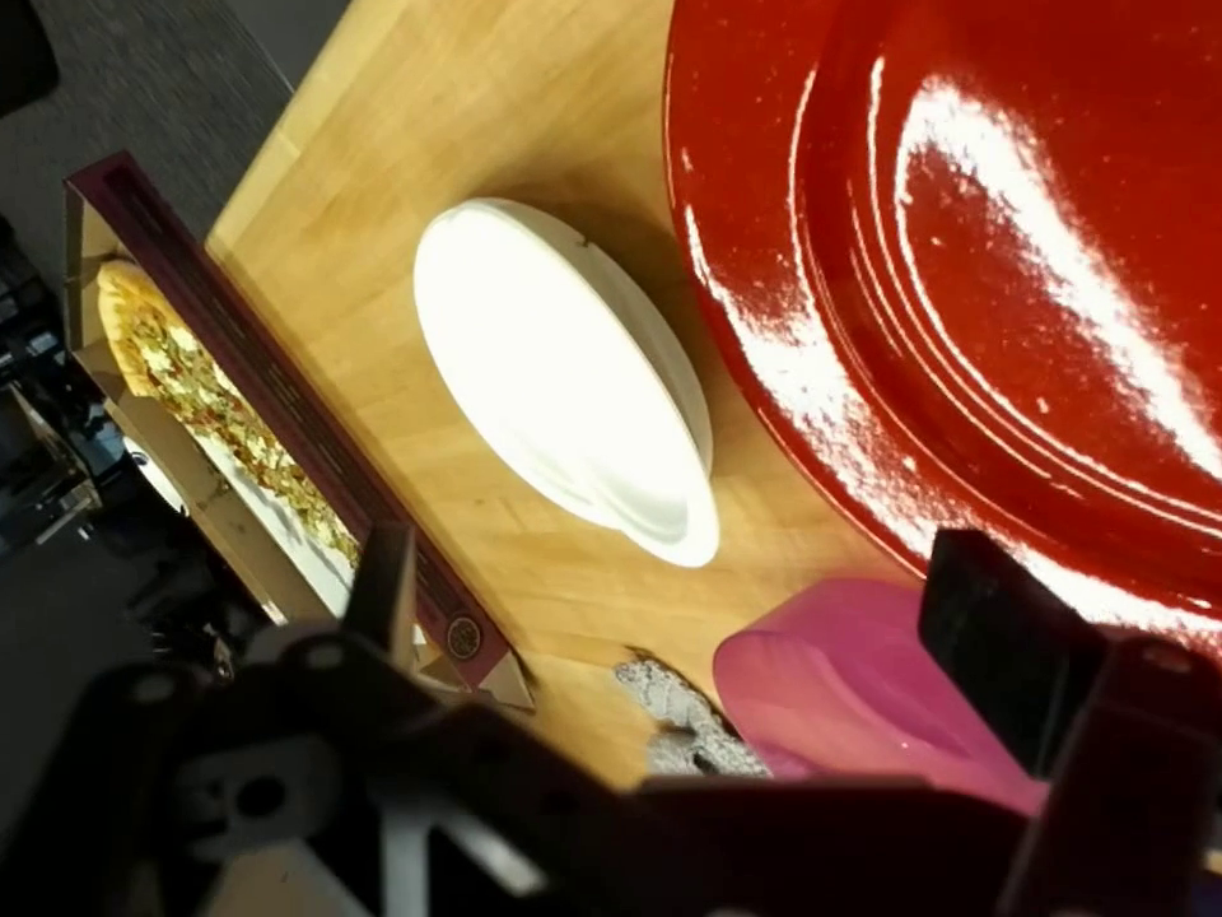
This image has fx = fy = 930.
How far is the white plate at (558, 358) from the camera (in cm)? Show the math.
Physical span ≈ 16.1 cm
Edge pixels: (436, 219), (717, 544)
Apparent span = √((717 - 436)² + (544 - 219)²) = 430 px
Distance = focal length · physical span / apparent span = 930 · 16.1 / 430 = 34.8 cm
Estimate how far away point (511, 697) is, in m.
0.669
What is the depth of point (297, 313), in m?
0.576
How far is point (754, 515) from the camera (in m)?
0.360
